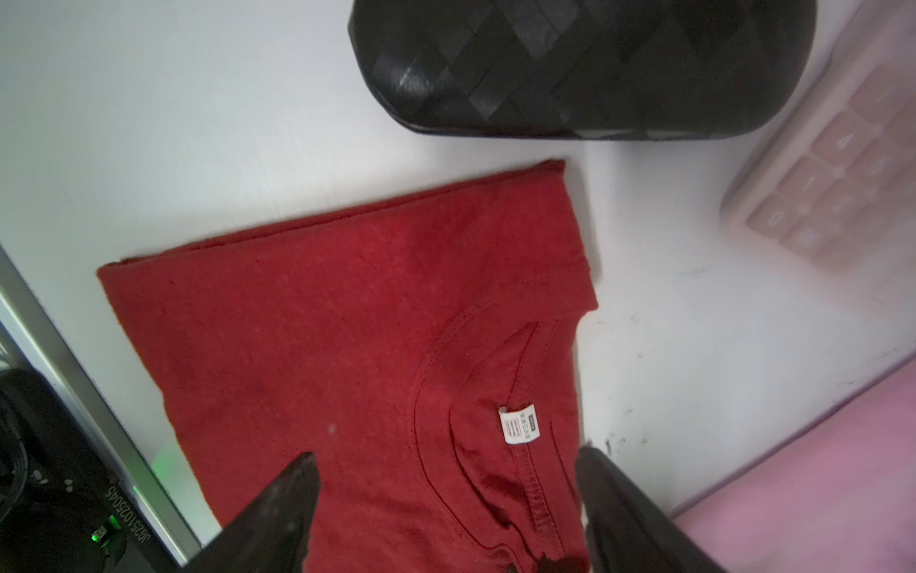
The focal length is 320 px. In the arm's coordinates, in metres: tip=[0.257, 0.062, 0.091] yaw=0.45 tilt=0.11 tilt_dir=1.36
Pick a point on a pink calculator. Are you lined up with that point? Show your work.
Pink calculator: at (822, 207)
Where the gripper would land: (443, 336)
Gap right in the picture ~ 0.173 m
Gap up in the picture ~ 0.057 m
Picture right, in the arm's axes = (cos(yaw), sin(yaw)) = (cos(0.45), sin(0.45)) = (0.900, 0.435)
Picture up, in the arm's axes = (-sin(yaw), cos(yaw)) = (-0.435, 0.900)
Move = gap right * picture right + gap up * picture up = 0.173 * (0.900, 0.435) + 0.057 * (-0.435, 0.900) = (0.131, 0.127) m
New position = tip + move = (0.257, 0.062) + (0.131, 0.127) = (0.388, 0.189) m
Distance to move = sqrt(0.131**2 + 0.127**2) = 0.182 m
Lined up (within 0.02 m)? 0.182 >= 0.02, so no
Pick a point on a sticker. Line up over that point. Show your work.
Sticker: at (520, 422)
Where the gripper would land: (443, 336)
Gap right in the picture ~ 0.043 m
Gap up in the picture ~ -0.055 m
Picture right, in the arm's axes = (cos(yaw), sin(yaw)) = (cos(0.45), sin(0.45)) = (0.900, 0.435)
Picture up, in the arm's axes = (-sin(yaw), cos(yaw)) = (-0.435, 0.900)
Move = gap right * picture right + gap up * picture up = 0.043 * (0.900, 0.435) + (-0.055) * (-0.435, 0.900) = (0.063, -0.031) m
New position = tip + move = (0.257, 0.062) + (0.063, -0.031) = (0.320, 0.031) m
Distance to move = sqrt(0.063**2 + (-0.031)**2) = 0.070 m
Lined up to begin with (within 0.02 m)? 0.070 >= 0.02, so no
